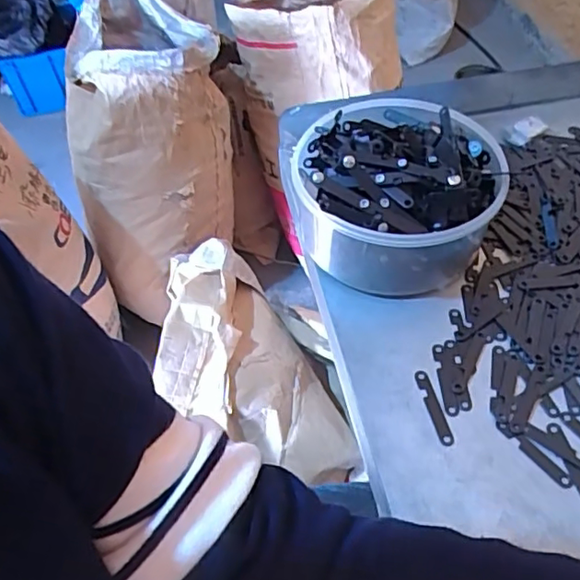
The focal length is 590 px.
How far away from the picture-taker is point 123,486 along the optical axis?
23.1 cm

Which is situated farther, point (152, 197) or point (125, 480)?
point (152, 197)

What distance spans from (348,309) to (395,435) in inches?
3.95

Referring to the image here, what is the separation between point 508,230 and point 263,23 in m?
0.88

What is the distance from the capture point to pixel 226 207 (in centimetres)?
133.9

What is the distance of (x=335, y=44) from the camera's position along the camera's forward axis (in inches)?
44.88

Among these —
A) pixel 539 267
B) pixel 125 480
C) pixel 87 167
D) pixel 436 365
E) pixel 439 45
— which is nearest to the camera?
pixel 125 480

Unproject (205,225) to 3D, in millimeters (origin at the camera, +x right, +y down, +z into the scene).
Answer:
(-185, -143, 1293)

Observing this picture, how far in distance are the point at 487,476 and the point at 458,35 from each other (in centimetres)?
260.1

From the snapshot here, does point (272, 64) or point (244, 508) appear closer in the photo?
point (244, 508)

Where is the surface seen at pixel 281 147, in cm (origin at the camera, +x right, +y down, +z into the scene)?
(-0.8, -13.0, 53.7)

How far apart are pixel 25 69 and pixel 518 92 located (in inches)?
72.66

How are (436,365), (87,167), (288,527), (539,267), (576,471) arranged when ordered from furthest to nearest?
1. (87,167)
2. (539,267)
3. (436,365)
4. (576,471)
5. (288,527)

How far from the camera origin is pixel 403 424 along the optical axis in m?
0.37

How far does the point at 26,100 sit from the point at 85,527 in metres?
2.15

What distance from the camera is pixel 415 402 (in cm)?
37.7

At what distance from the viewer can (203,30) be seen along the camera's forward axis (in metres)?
1.23

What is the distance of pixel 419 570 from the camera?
268 millimetres

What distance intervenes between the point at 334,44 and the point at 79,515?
108.7 centimetres

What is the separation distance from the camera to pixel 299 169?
41.6cm

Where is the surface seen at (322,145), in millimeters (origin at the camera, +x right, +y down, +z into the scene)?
(24, -104, 423)

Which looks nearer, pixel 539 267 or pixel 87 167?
pixel 539 267

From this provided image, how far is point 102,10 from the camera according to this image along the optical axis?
1267 millimetres
